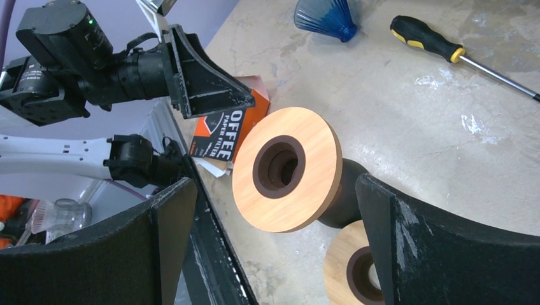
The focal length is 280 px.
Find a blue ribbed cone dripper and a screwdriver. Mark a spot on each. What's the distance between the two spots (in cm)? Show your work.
Blue ribbed cone dripper: at (323, 17), depth ≈ 42.7 cm
Screwdriver: at (409, 28), depth ≈ 34.9 cm
Offset in the image plane ≈ 11.1 cm
Depth offset = 42.7 - 34.9 = 7.8 cm
Distance = √(offset in the image plane² + depth offset²) = √(11.1² + 7.8²) = 13.6 cm
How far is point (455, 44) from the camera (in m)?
0.32
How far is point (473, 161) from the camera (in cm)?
28.7
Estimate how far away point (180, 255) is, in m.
0.12
